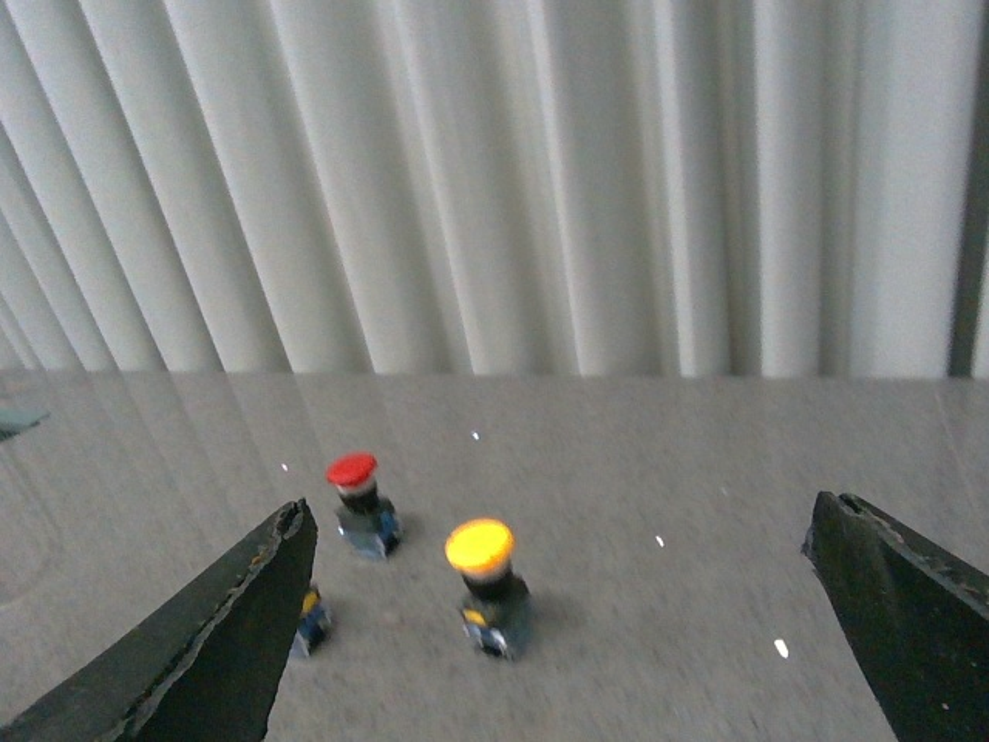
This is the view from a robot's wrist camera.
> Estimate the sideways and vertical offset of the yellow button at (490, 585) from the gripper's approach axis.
1.1cm left, then 20.0cm down.
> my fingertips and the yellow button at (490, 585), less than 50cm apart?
Yes.
